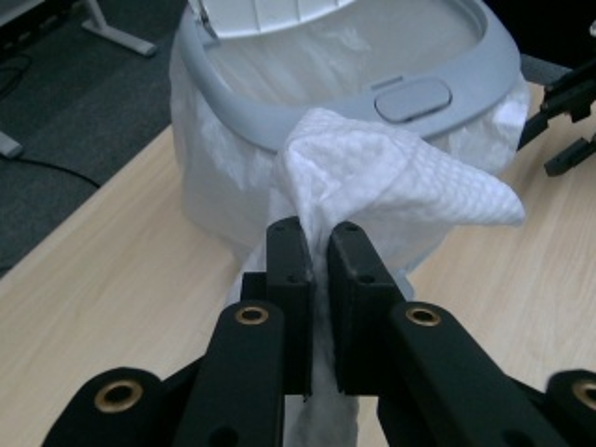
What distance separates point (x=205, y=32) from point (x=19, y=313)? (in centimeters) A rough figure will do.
Approximately 37 centimetres.
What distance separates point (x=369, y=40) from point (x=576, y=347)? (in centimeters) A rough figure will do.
Approximately 33 centimetres.
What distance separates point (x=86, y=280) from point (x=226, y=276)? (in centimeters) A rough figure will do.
Approximately 16 centimetres.
